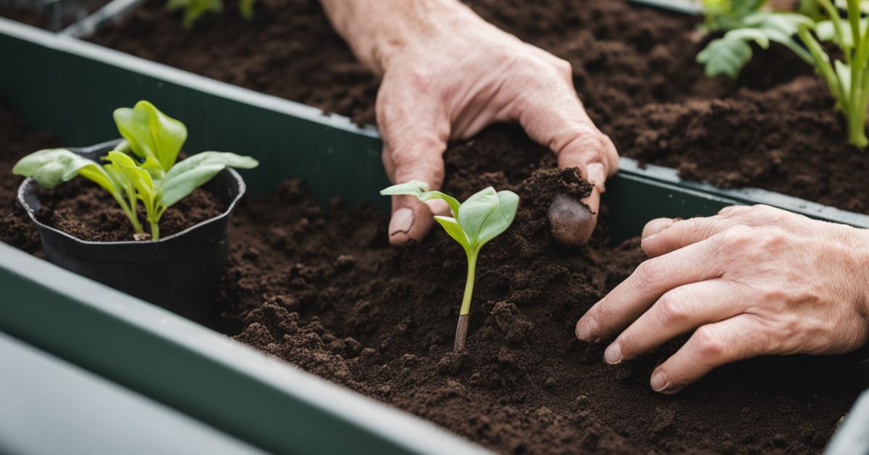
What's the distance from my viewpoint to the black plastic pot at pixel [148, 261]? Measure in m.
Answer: 0.573m.
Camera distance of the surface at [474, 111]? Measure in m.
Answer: 0.666m from the camera.
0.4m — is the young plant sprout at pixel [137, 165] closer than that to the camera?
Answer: Nope.
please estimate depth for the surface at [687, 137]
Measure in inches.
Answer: The camera is 26.7in from the surface at [687, 137].
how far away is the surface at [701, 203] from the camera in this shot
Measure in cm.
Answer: Its depth is about 63.8cm.
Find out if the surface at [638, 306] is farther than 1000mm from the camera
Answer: Nope.
